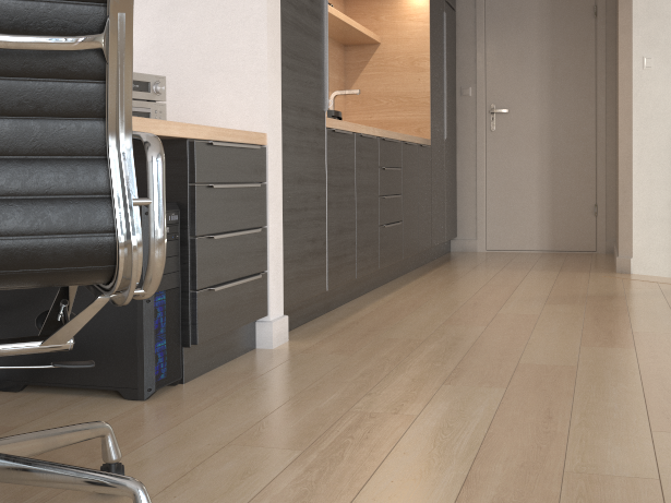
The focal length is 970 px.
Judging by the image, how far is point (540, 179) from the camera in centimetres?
758

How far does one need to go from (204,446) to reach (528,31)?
6.05 meters

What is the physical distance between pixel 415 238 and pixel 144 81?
3.27 m

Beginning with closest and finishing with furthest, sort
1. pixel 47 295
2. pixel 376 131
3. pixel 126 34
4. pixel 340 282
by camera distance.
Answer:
pixel 126 34
pixel 47 295
pixel 340 282
pixel 376 131

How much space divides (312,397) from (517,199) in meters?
5.29

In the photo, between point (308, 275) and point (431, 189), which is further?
point (431, 189)

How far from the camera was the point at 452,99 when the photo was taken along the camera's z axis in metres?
7.48

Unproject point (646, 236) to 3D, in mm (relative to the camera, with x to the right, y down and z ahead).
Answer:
(1879, -96, 5964)

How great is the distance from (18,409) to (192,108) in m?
1.33

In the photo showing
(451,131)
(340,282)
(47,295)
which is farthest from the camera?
(451,131)

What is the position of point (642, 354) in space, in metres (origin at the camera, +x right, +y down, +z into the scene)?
(1.01, 0.34, 3.27)

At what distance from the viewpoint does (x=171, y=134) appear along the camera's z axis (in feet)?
8.48

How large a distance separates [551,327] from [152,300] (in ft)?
6.04

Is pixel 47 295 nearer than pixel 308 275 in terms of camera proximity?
Yes

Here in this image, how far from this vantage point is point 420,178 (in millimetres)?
6197

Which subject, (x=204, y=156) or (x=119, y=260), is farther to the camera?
(x=204, y=156)

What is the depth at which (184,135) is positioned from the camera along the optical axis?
2.67m

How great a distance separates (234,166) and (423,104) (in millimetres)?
3698

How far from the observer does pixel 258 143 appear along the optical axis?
325 centimetres

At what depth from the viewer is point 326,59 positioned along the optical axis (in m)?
4.03

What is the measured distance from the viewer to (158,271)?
1497mm

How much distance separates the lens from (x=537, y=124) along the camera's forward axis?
24.8ft

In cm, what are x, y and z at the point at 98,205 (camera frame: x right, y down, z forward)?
(-36, -7, 146)
